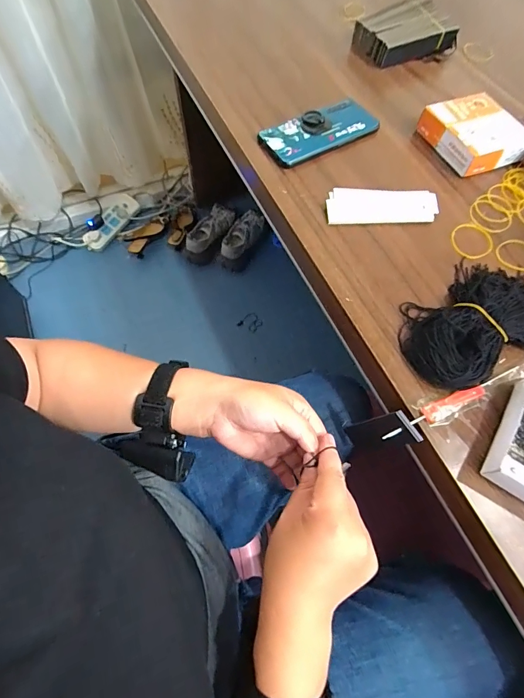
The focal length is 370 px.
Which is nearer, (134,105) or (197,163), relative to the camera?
(134,105)

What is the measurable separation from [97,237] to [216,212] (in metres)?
0.427

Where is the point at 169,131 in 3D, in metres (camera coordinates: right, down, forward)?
(-0.324, -0.765, 1.307)

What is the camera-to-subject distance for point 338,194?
45.4cm

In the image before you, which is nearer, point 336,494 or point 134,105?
point 336,494

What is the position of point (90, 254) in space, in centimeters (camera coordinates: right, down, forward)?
(-60.1, -33.2, 130.5)

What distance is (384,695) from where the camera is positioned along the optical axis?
13.67 inches

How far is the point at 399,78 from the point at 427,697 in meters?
0.792

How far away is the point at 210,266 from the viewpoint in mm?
1298

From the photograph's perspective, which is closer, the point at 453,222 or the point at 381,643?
the point at 381,643

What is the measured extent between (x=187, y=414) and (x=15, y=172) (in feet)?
4.031

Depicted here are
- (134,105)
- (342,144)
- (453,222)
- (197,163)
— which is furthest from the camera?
(197,163)

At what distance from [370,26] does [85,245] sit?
3.515 feet

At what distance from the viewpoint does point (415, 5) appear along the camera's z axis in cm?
57.6

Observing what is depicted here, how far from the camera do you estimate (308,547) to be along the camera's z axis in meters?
0.268

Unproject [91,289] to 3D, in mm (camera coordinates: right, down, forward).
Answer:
(-588, -205, 1285)

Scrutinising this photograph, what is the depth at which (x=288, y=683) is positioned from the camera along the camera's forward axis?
0.825 ft

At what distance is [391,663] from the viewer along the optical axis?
358 mm

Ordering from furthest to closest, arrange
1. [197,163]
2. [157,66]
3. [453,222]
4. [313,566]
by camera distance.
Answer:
[197,163] > [157,66] > [453,222] > [313,566]

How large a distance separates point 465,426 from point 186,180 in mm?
1370

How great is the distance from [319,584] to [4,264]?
139.2cm

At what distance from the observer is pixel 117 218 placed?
132.9 centimetres

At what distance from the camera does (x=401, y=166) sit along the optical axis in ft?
1.649
